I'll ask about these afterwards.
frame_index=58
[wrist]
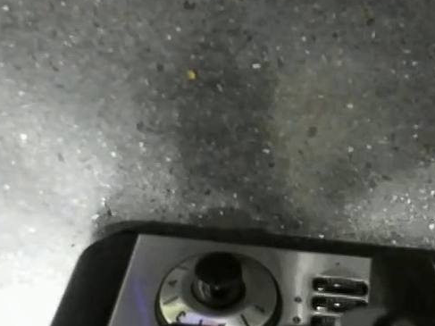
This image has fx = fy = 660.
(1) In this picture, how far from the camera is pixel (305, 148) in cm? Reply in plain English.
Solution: Roughly 27.0 centimetres.
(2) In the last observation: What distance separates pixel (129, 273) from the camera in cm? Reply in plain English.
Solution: About 27.7 centimetres from the camera.
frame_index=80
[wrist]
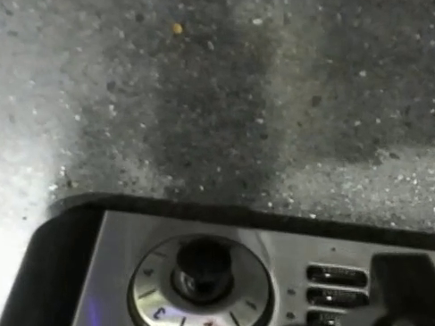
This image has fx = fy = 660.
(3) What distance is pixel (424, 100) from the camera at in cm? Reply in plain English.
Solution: Depth: 22.3 centimetres.
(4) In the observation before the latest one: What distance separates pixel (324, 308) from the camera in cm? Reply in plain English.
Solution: Close to 26.4 centimetres.
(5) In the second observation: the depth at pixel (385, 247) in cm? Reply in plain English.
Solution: I'd estimate 25.7 centimetres.
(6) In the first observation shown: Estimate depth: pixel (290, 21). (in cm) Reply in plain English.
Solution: About 23.6 centimetres.
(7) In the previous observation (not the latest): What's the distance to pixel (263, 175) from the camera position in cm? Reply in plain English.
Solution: I'd estimate 28.2 centimetres.
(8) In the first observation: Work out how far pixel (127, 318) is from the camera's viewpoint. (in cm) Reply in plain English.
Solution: The depth is 25.8 centimetres.
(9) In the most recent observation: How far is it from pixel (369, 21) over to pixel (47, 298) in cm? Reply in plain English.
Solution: Close to 14.3 centimetres.
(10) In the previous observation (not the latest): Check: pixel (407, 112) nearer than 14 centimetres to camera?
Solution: No
